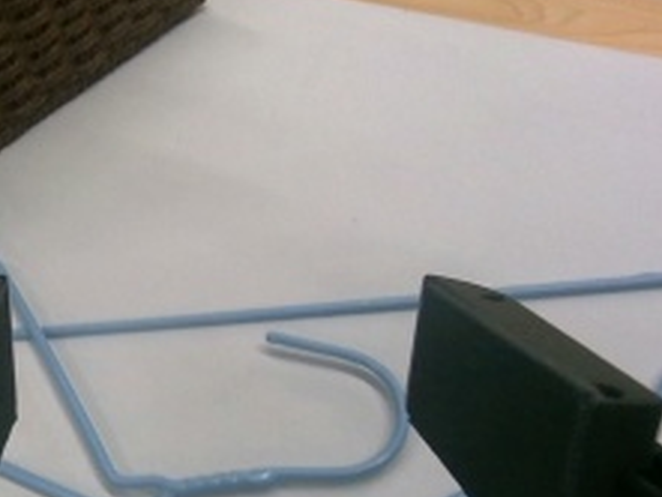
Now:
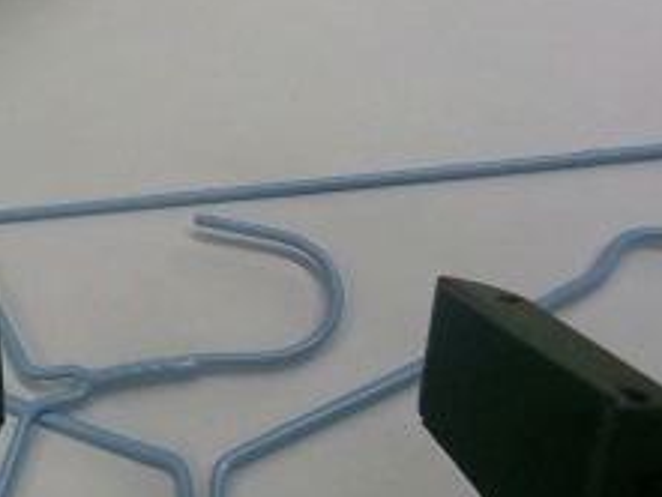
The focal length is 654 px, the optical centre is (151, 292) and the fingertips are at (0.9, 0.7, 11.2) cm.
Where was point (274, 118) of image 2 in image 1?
[338, 239]
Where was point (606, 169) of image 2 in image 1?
out of view
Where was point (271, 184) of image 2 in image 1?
[338, 302]
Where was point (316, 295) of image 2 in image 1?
[384, 413]
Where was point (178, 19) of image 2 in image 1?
[244, 143]
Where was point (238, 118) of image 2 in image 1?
[304, 238]
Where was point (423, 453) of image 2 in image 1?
out of view
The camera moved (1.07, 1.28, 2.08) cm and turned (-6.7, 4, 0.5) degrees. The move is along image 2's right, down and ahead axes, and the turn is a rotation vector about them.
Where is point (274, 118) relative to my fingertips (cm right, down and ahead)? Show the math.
Same point in image 1: (338, 239)
Lens distortion: small
With the camera's turn undone = (338, 239) rotated by (6.7, -4, -0.5) degrees = (291, 161)
Disparity in y = 161 - 118 = 43 px
Pixels from centre = 161 - 292 = -131 px
Depth = (focal length · move down - pixels from centre · move ahead) / disparity = (654 · 1.28 - (-131) · 2.08) / 43 = (837.12 - (-272.48)) / 43 = 1109.6 / 43 = 25.8 cm
Right of the camera = (x - centre x) · depth / focal length = (274 - 151) · 25.8 / 654 = 4.9 cm
Down from the camera = (y - centre y) · depth / focal length = (118 - 292) · 25.8 / 654 = -6.9 cm
Offset = (right, down, depth) - fingertips = (4.9, -6.9, 25.8) - (0.9, 0.7, 11.2) = (4.0, -7.6, 14.6) cm
Is that point where the fingertips would close? no
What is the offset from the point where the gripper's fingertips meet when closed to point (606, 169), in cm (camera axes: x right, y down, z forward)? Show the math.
Same point in image 1: out of view, so can't triangulate
Depth by eye ≈ 21.8 cm
Right of the camera ≈ 15.3 cm
Down from the camera ≈ -4.2 cm
Offset = (right, down, depth) - fingertips = (15.3, -4.2, 21.8) - (0.9, 0.7, 11.2) = (14.4, -4.9, 10.6) cm
Is that point where the fingertips would close? no
